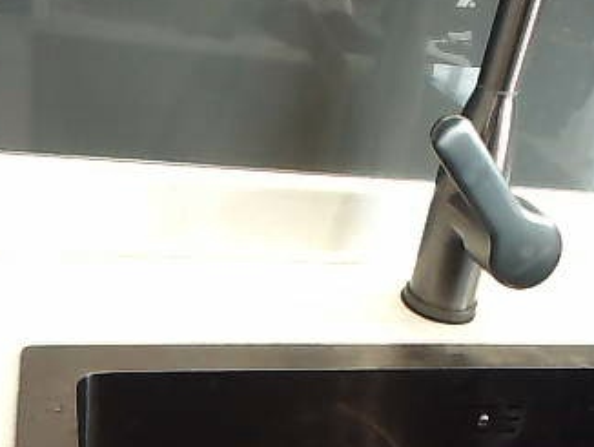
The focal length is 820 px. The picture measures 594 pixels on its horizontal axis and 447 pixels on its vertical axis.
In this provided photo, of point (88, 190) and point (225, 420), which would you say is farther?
point (88, 190)

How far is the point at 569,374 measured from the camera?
469mm

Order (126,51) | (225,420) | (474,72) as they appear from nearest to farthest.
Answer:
(225,420) → (126,51) → (474,72)

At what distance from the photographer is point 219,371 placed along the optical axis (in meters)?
0.406

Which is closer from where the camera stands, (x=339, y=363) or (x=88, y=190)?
(x=339, y=363)

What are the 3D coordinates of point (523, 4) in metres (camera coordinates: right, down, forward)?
(0.122, -0.118, 0.440)

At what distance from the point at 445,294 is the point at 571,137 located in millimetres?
176

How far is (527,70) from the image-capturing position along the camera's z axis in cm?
55.6

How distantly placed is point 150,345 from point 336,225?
0.167 m

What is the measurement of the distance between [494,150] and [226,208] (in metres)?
0.167

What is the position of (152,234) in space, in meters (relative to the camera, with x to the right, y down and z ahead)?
(-0.089, 0.007, 0.511)

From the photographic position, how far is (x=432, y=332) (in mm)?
491

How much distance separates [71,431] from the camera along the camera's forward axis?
35.1cm

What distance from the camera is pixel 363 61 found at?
1.692 ft

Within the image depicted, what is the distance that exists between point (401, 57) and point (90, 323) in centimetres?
25.0

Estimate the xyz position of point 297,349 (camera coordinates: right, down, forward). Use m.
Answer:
(0.001, 0.066, 0.438)

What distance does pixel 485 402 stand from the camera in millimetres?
459

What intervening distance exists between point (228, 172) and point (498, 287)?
200 millimetres

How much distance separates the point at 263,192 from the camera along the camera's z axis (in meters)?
0.517

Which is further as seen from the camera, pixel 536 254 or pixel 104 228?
pixel 104 228

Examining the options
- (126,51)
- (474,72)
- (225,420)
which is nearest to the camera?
(225,420)

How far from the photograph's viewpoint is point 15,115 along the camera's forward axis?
1.555 ft

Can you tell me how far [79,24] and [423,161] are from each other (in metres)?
0.239
